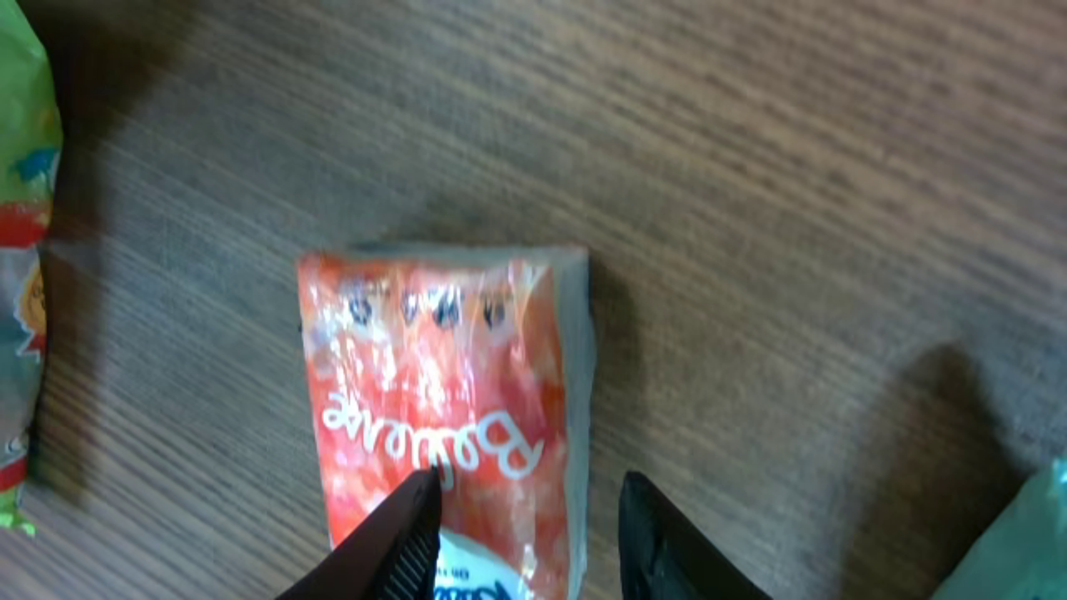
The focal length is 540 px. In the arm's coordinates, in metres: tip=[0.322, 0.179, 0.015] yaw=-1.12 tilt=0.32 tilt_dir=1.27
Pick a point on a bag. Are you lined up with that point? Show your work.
Bag: pixel (450, 347)
Spot straight below the gripper: (527, 497)
Gap right in the picture: about -0.011 m
Gap up in the picture: about 0.028 m
Picture right, in the arm's axes = (cos(yaw), sin(yaw)) = (cos(-1.12), sin(-1.12)) = (0.436, -0.900)
Picture up, in the arm's axes = (-sin(yaw), cos(yaw)) = (0.900, 0.436)
Move = gap right * picture right + gap up * picture up = -0.011 * (0.436, -0.900) + 0.028 * (0.900, 0.436) = (0.020, 0.022) m
Goal = tip + move = (0.322, 0.179) + (0.020, 0.022) = (0.342, 0.201) m
Distance to move = sqrt(0.020^2 + 0.022^2) = 0.030 m
Lined up (within 0.02 m)? 0.030 >= 0.02, so no
